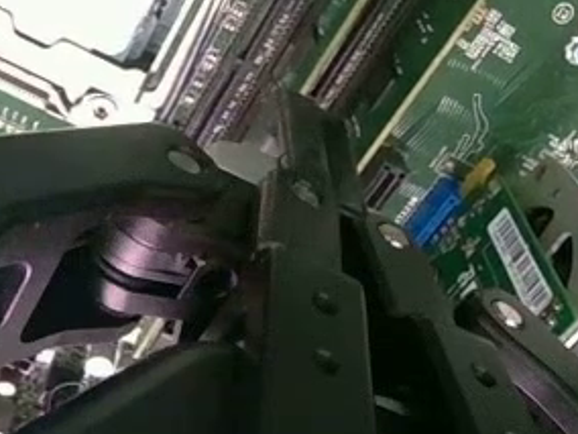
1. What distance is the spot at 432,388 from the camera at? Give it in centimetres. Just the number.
9.8
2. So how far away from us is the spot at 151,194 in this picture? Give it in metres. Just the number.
0.109
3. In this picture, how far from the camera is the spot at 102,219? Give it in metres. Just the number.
0.104
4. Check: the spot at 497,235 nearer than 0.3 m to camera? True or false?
True
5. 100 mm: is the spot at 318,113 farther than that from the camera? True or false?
True
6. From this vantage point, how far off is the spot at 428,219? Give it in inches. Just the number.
8.6
